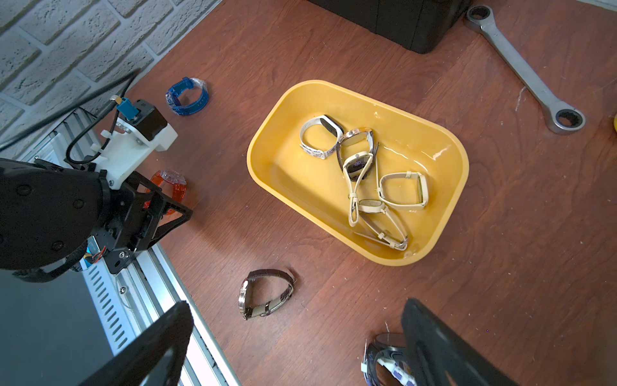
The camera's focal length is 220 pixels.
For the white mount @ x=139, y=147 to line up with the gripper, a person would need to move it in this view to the right.
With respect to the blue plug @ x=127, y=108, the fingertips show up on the right side of the frame.
